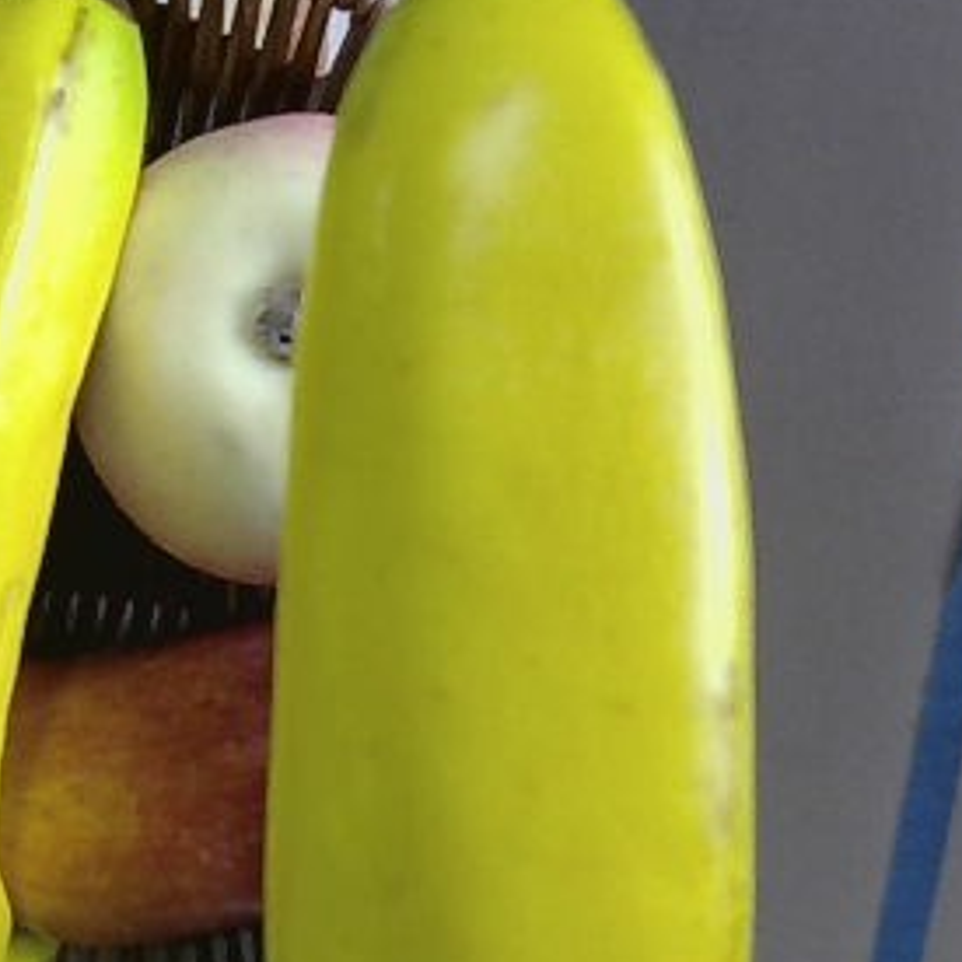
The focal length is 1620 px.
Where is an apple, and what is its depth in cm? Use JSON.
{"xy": [183, 400], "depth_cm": 25.9}
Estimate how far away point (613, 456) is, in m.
0.12
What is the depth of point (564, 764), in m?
0.12
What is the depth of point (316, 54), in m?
0.30
